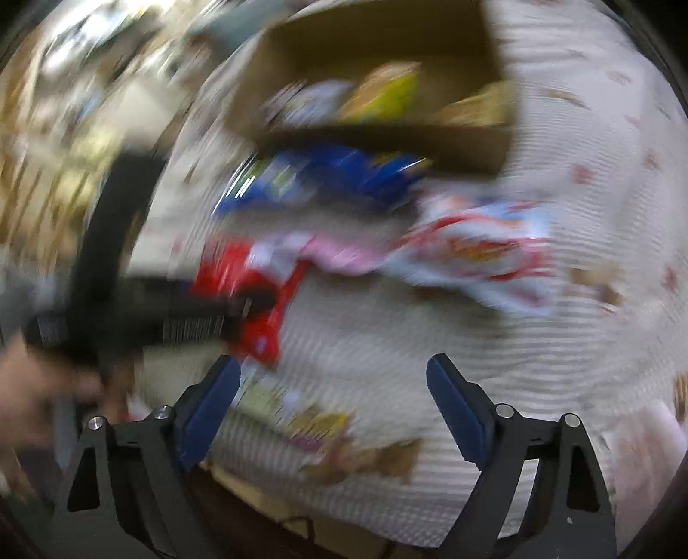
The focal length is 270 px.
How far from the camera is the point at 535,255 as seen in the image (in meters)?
0.11

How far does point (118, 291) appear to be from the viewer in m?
0.10

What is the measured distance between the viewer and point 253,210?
0.27 m

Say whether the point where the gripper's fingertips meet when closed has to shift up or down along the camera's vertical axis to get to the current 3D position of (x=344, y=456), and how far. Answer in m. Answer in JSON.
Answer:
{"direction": "down", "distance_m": 0.074}

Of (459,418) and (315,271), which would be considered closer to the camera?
(459,418)

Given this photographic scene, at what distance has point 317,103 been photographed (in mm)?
243

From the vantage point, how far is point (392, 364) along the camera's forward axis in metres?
0.18

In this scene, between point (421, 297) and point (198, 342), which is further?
point (421, 297)

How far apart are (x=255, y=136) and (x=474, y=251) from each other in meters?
0.23

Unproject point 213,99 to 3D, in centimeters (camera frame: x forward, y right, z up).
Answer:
(40.3, -24.4, 38.1)

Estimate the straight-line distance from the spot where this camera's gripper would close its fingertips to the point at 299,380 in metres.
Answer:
0.08

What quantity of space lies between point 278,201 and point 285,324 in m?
0.11

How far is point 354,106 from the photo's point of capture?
7.47 inches

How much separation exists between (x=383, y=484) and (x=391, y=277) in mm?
150

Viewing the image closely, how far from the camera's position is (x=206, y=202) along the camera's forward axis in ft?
0.99

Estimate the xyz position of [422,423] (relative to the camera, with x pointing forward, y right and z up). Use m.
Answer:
(0.147, 0.057, -0.088)

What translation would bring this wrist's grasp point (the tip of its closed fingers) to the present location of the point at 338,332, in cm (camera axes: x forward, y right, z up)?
(7.1, 0.3, 0.1)

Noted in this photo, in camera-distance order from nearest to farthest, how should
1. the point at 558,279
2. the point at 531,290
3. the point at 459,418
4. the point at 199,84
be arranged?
the point at 459,418 → the point at 531,290 → the point at 558,279 → the point at 199,84

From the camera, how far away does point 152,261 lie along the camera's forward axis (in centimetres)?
31.9

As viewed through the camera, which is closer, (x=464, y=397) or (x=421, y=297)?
(x=464, y=397)

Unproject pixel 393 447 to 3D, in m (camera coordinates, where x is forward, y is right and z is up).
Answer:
(0.139, 0.037, -0.100)

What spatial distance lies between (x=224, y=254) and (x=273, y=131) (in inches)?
4.97

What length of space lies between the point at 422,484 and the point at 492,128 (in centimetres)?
23.1

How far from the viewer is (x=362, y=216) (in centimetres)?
22.6

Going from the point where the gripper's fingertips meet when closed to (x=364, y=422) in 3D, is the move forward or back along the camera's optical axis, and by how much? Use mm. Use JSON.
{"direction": "forward", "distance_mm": 33}

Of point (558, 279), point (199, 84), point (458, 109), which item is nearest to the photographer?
point (558, 279)

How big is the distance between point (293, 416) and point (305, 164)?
197 millimetres
